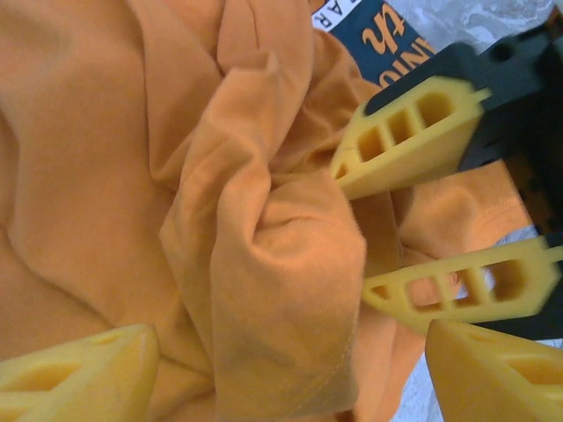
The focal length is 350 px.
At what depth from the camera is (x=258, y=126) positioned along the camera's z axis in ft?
0.407

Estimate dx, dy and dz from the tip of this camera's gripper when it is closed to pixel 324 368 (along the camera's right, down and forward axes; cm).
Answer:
(1.0, 1.0, 0.6)

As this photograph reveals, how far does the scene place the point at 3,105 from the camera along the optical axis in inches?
4.89

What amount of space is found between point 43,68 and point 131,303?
0.327 feet

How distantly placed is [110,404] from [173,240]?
59mm

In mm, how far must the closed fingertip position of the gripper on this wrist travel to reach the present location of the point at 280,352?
8

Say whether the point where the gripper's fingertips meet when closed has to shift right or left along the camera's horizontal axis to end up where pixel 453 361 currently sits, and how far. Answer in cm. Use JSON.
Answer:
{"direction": "right", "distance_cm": 3.7}

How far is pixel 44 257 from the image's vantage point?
0.134 m

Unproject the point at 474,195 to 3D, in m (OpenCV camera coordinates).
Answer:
(0.128, -0.011, 0.233)

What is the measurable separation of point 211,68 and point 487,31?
303 mm

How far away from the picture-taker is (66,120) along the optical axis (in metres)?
0.128

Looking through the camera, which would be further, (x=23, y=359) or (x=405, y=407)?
(x=405, y=407)

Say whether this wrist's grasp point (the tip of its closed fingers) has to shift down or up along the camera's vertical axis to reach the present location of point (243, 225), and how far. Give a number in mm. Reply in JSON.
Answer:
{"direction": "up", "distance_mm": 31}

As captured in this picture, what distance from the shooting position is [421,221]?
0.204 metres

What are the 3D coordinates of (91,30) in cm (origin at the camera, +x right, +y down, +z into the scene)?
(-7.5, -7.0, 13.1)

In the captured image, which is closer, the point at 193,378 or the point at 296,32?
the point at 193,378

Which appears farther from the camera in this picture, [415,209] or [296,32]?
[415,209]

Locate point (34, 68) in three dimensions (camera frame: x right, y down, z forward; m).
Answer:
(-0.093, -0.053, 0.127)

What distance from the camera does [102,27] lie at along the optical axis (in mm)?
133

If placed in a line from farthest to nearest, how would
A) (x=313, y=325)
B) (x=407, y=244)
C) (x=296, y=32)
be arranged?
(x=407, y=244)
(x=296, y=32)
(x=313, y=325)

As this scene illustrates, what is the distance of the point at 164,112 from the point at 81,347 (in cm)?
10.1

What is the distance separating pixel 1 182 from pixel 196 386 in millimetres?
112

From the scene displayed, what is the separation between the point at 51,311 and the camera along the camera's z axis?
13.9cm

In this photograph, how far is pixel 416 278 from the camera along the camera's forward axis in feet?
0.355

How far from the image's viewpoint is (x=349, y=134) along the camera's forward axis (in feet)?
0.415

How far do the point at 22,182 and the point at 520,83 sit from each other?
0.552ft

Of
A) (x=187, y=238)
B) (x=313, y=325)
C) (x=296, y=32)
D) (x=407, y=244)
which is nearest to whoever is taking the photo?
(x=313, y=325)
